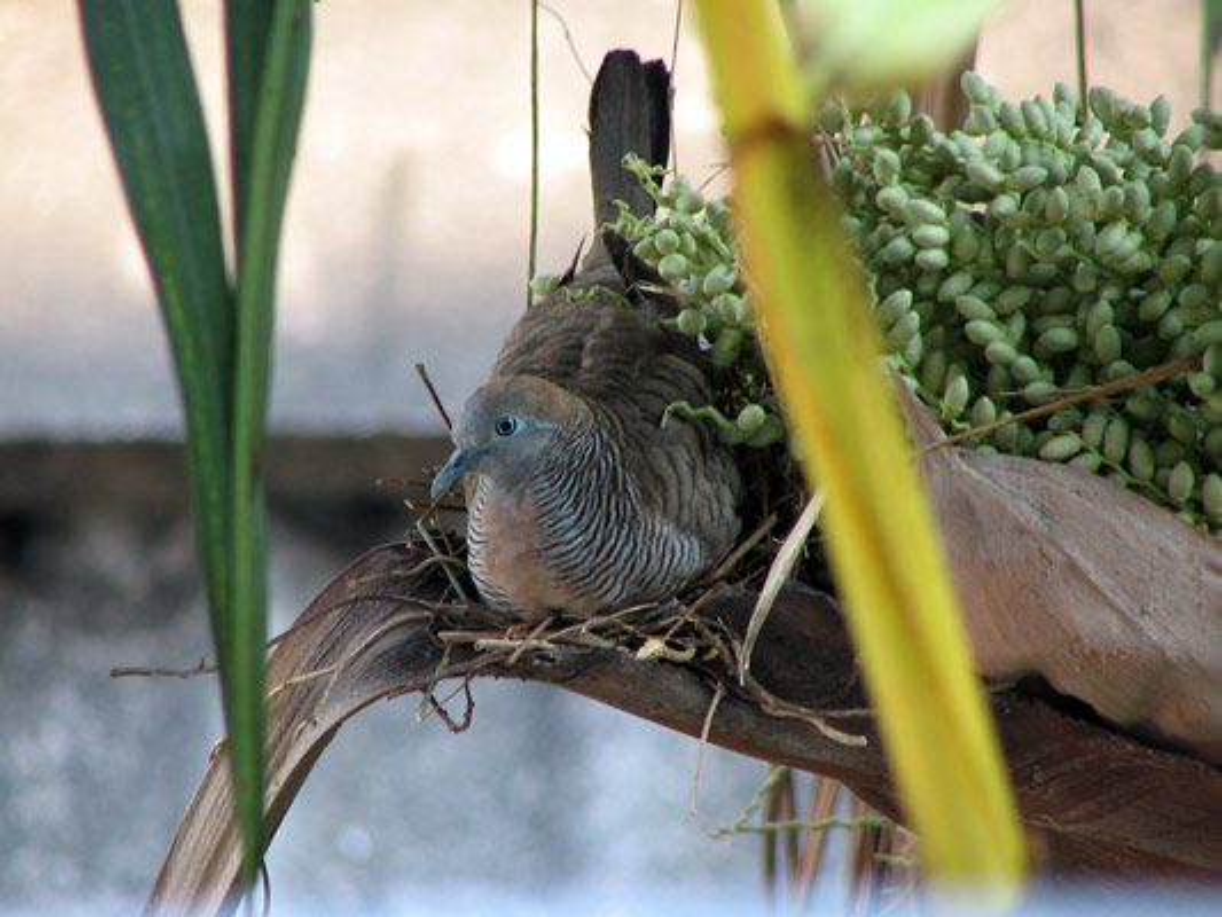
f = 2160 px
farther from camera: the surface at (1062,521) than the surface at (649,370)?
no
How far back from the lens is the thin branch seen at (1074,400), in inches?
23.0
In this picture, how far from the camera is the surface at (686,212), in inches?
24.8
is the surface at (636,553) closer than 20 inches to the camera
no
